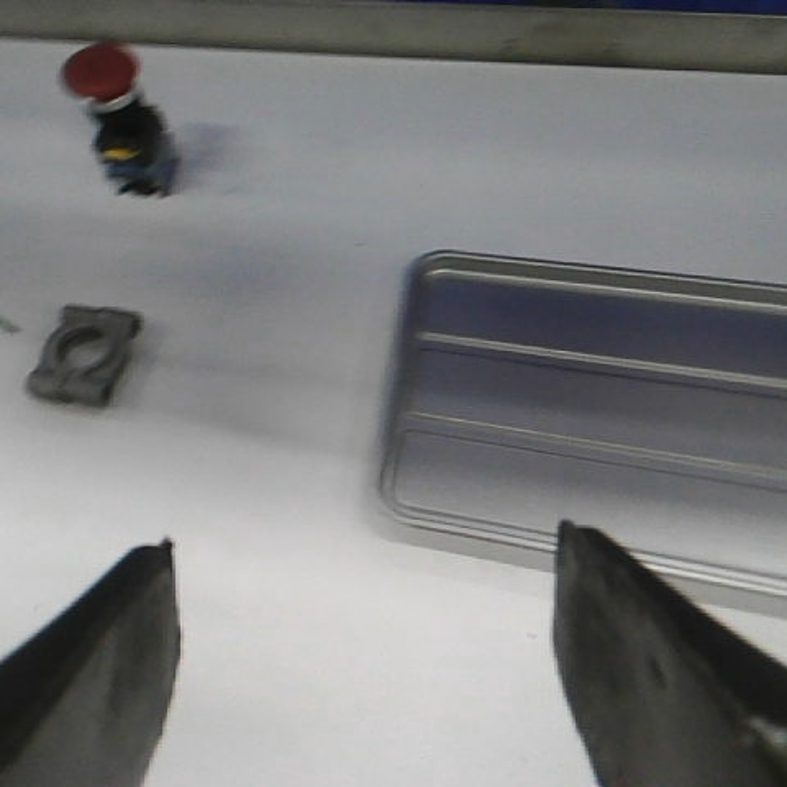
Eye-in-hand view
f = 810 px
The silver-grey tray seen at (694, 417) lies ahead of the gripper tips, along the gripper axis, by 0.23 m.
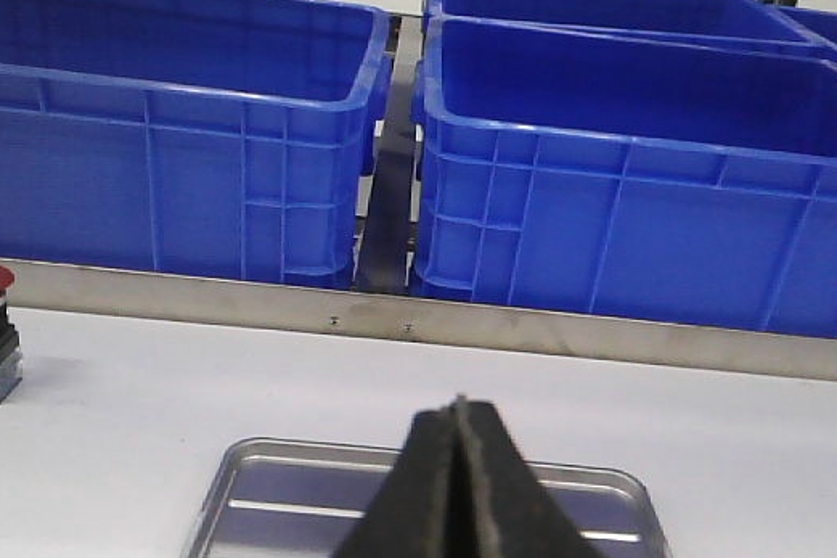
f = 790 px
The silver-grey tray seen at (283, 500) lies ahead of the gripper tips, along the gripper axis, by 0.25 m.
